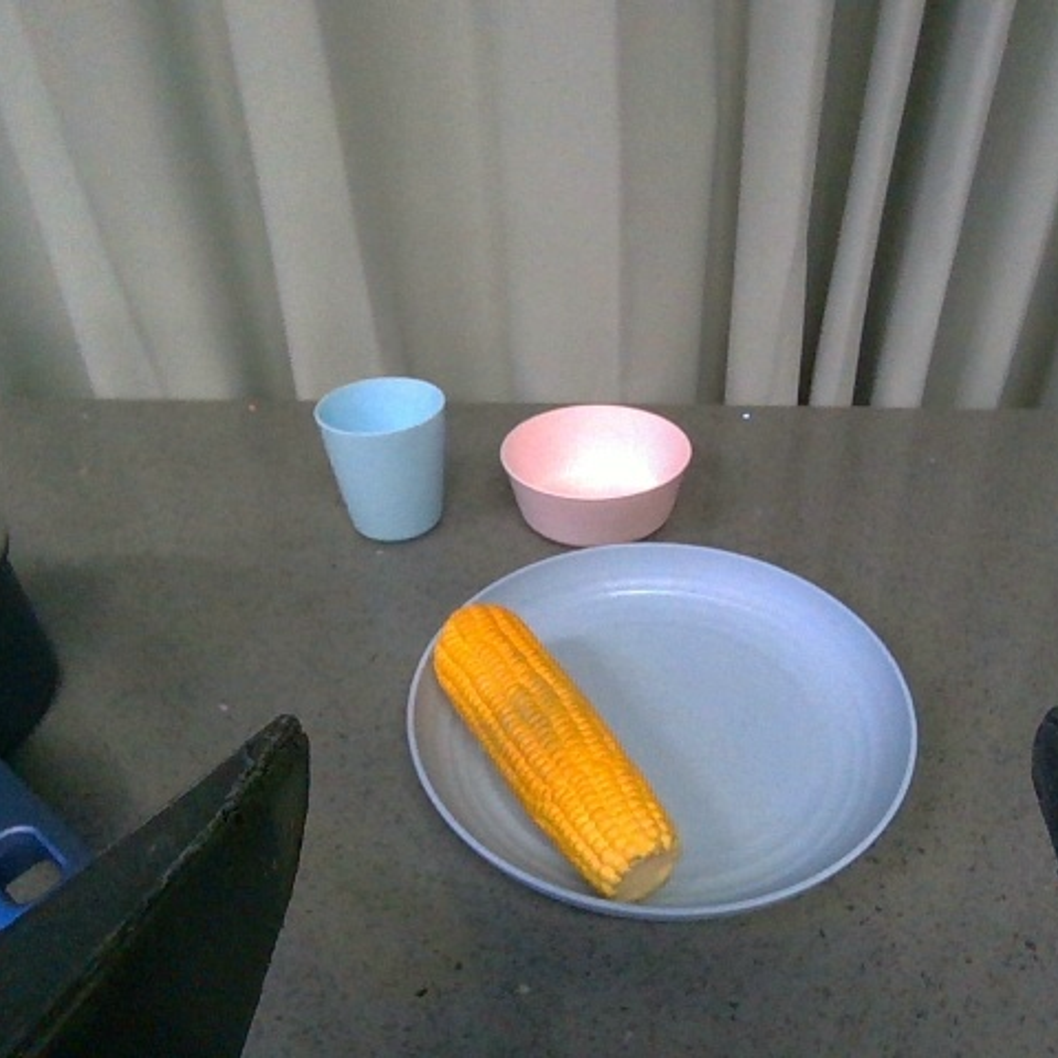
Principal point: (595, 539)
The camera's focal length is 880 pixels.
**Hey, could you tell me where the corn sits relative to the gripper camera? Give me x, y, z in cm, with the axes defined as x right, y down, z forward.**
(-1.3, 8.6, 33.9)

